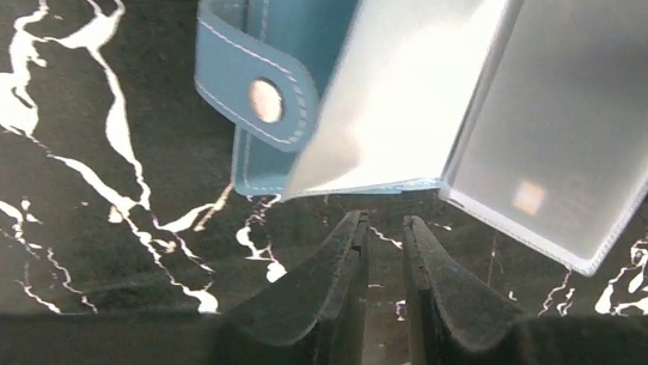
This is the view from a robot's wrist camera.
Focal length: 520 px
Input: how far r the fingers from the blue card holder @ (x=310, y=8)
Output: 6.2 cm
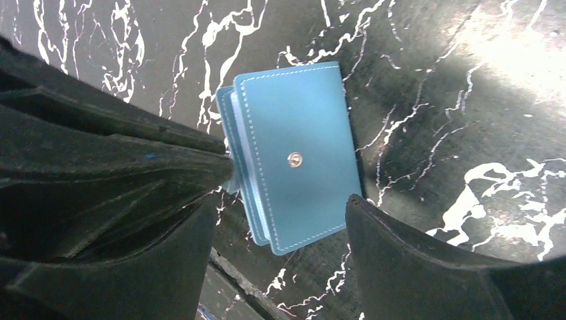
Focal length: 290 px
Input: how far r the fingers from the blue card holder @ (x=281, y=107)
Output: 5.2 cm
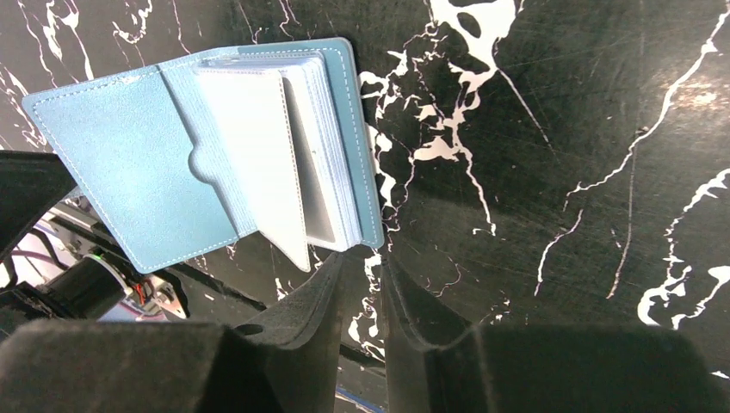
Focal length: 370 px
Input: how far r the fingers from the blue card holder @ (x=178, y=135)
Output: 11.3 cm
